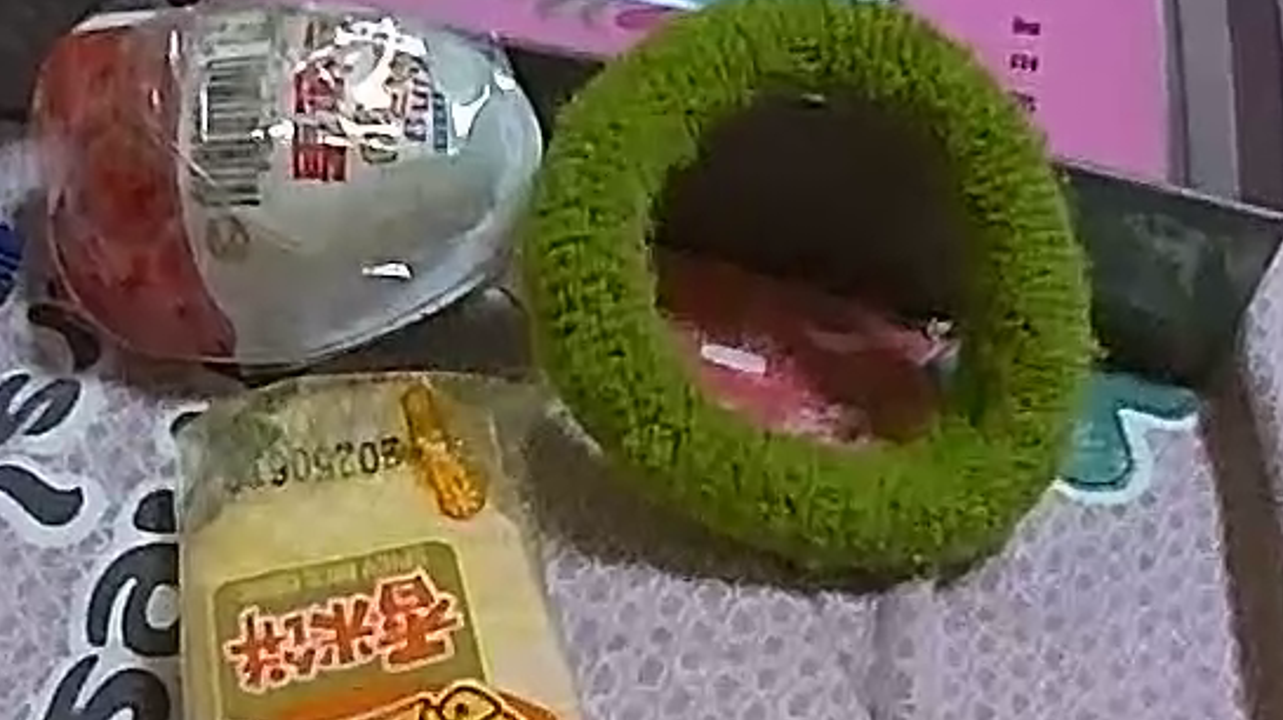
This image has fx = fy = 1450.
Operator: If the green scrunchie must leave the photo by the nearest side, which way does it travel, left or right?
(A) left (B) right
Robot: (B)
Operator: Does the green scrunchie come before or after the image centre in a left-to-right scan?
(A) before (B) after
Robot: (B)
